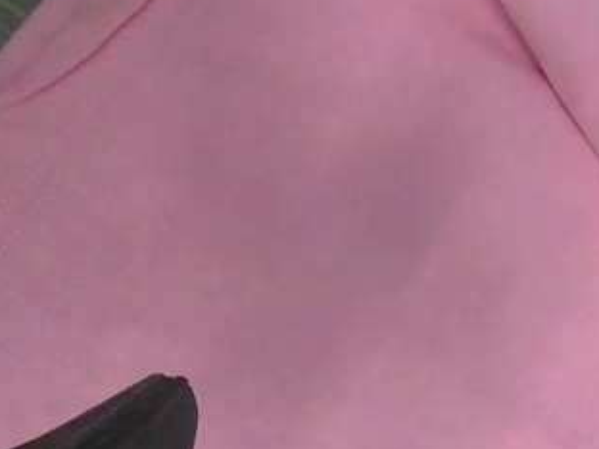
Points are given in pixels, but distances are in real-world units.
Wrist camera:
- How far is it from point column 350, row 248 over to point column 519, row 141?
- 5.8 cm.
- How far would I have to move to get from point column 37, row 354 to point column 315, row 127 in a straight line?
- 8.9 cm.
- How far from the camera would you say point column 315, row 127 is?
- 20.2 cm.
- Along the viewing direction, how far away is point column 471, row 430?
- 21.1 cm.
